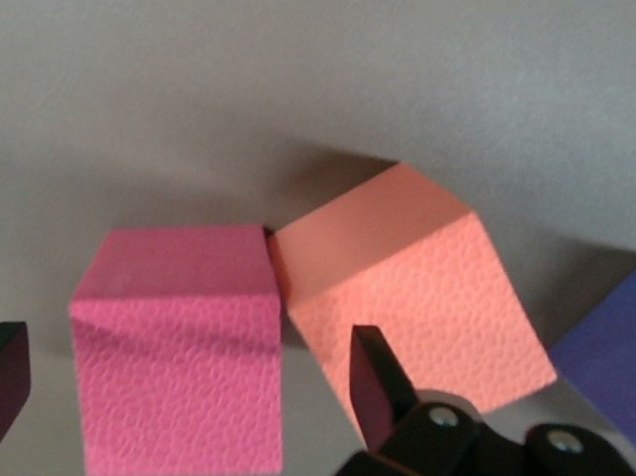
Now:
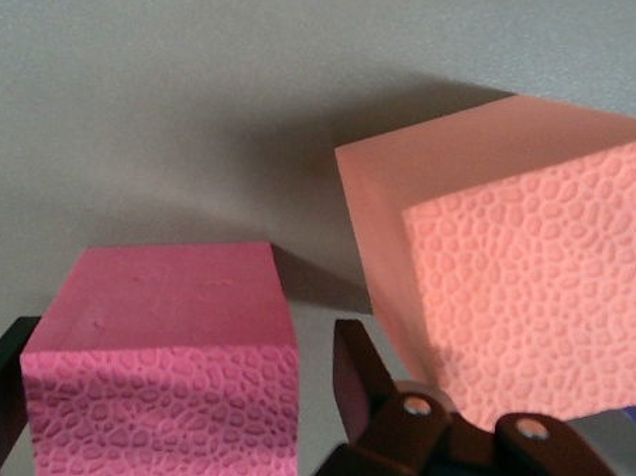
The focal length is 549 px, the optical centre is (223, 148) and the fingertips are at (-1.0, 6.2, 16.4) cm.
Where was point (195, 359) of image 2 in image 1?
[201, 306]
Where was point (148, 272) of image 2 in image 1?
[163, 247]
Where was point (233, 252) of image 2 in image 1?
[230, 232]
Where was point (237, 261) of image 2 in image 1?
[234, 238]
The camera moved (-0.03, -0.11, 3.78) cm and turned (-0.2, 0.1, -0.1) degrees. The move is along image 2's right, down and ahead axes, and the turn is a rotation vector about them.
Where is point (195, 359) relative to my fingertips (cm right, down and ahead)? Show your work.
Match in image 1: (201, 306)
Lens distortion: small
Corrected for the turn = (201, 306) rotated by (0.2, -0.1, 0.1) degrees = (200, 304)
Shift in y = 304 − 359 = -55 px
Pixels from centre = 304 − 148 = 156 px
Depth = (focal length × move down − pixels from centre × move ahead) ÷ shift = (549 × (-0.11) − 156 × 3.78) ÷ (-55) = (-60.39 − 589.68) ÷ (-55) = -650.07 ÷ (-55) = 11.8 cm
Right of the camera = (x − centre x) × depth ÷ focal length = (195 − 223) × 11.8 ÷ 549 = -0.6 cm
Down from the camera = (y − centre y) × depth ÷ focal length = (359 − 148) × 11.8 ÷ 549 = 4.5 cm
Offset = (right, down, depth) − fingertips = (-0.6, 4.5, 11.8) − (-1.0, 6.2, 16.4) = (0.4, -1.7, -4.6) cm
If I closed now, would that point be between the fingertips? no
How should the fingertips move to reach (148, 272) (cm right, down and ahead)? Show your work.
Match in image 1: (163, 247)
Lens distortion: small
Corrected for the turn = (163, 247) rotated by (0.2, -0.1, 0.1) degrees = (162, 245)
Shift in y = 245 − 272 = -27 px
Pixels from centre = 245 − 148 = 97 px
Depth = (focal length × move down − pixels from centre × move ahead) ÷ shift = (549 × (-0.11) − 97 × 3.78) ÷ (-27) = (-60.39 − 366.66) ÷ (-27) = -427.05 ÷ (-27) = 15.8 cm
Right of the camera = (x − centre x) × depth ÷ focal length = (148 − 223) × 15.8 ÷ 549 = -2.2 cm
Down from the camera = (y − centre y) × depth ÷ focal length = (272 − 148) × 15.8 ÷ 549 = 3.6 cm
Offset = (right, down, depth) − fingertips = (-2.2, 3.6, 15.8) − (-1.0, 6.2, 16.4) = (-1.2, -2.6, -0.6) cm
If I closed now, would that point be between the fingertips? no
